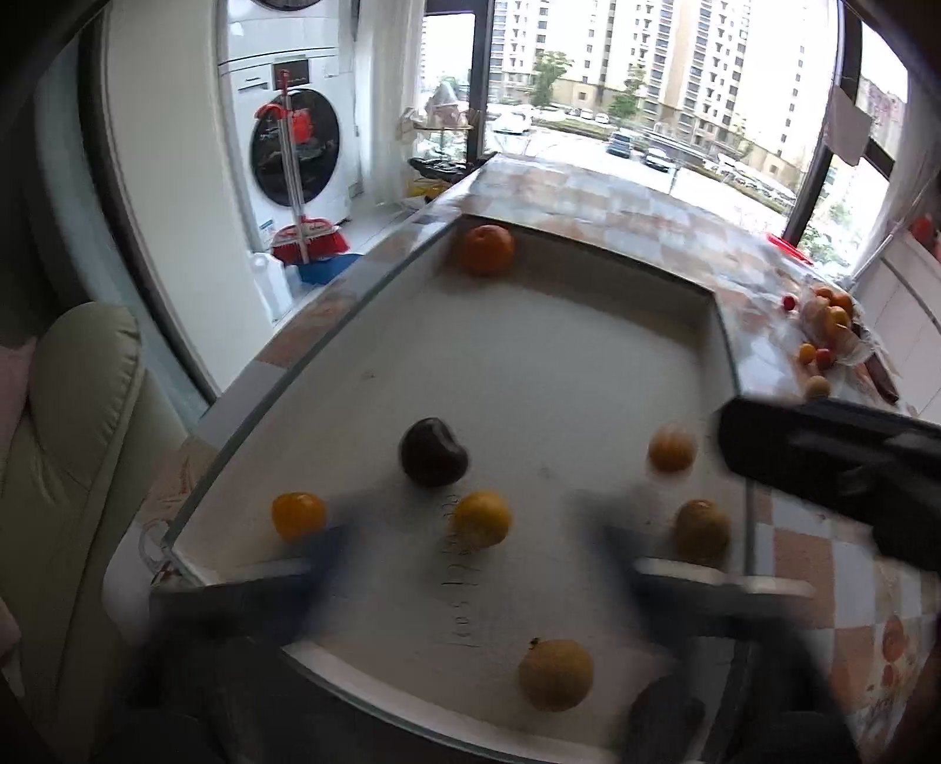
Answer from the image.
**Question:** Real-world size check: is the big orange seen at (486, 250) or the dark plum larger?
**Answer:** The big orange.

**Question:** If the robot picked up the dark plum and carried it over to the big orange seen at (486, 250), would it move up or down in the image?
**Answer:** Up.

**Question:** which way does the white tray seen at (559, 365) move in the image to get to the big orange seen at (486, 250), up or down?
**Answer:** Up.

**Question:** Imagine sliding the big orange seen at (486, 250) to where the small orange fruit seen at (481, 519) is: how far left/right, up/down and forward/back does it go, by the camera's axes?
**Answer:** Left: 0.2 inches; down: 5.6 inches; back: 5.3 inches.

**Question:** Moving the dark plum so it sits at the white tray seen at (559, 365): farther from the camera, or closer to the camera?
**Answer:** Farther.

